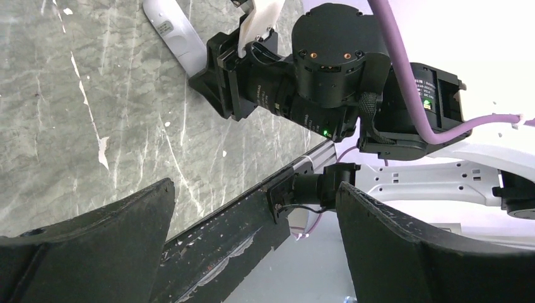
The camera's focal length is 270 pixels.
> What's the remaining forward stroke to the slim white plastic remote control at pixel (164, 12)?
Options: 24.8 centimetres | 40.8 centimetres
24.8 centimetres
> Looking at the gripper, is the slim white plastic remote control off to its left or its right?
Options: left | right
left
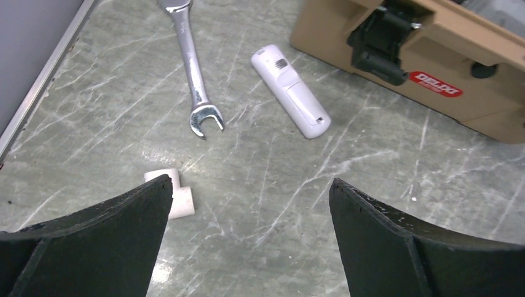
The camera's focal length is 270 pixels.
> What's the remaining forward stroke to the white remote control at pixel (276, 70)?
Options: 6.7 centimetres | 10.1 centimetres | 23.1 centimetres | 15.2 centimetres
23.1 centimetres
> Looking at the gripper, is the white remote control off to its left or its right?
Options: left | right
right
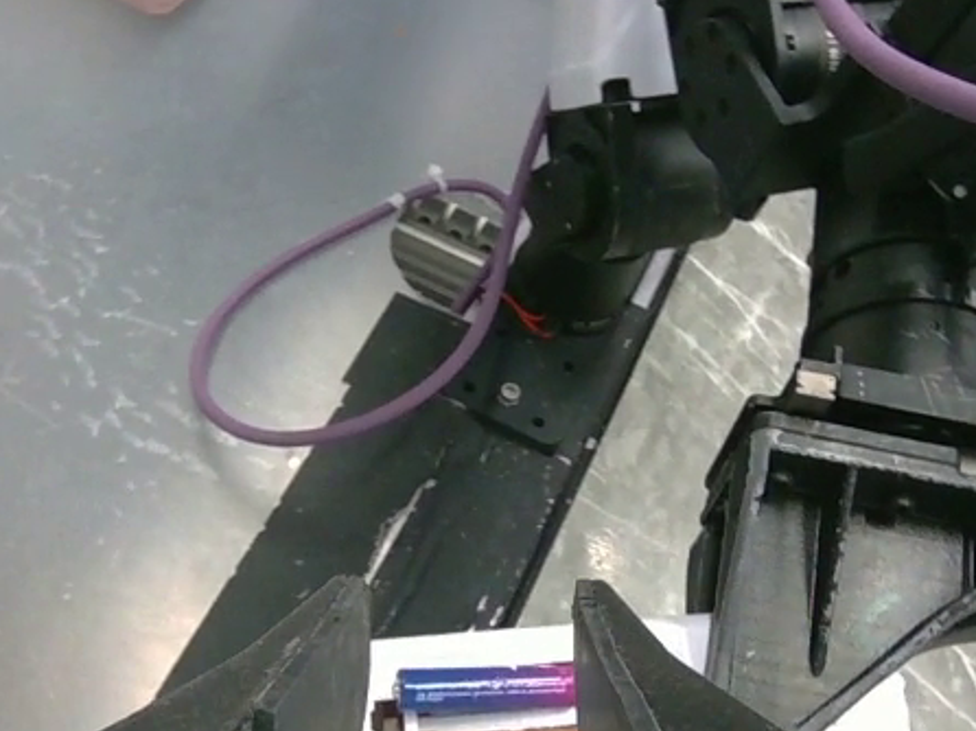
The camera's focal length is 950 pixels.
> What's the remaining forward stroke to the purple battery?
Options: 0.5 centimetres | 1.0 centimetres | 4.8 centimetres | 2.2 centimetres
2.2 centimetres
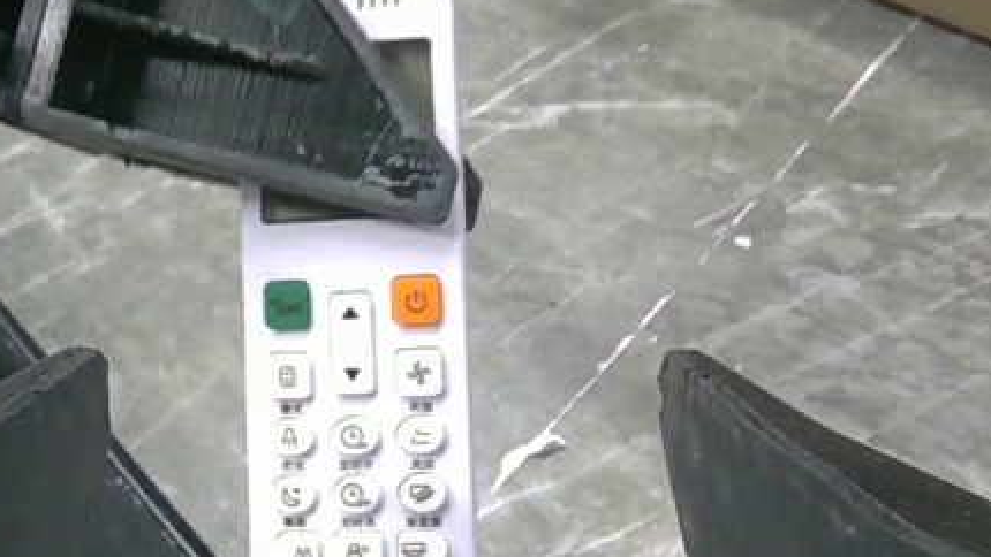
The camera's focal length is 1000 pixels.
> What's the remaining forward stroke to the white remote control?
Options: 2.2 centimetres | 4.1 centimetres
4.1 centimetres
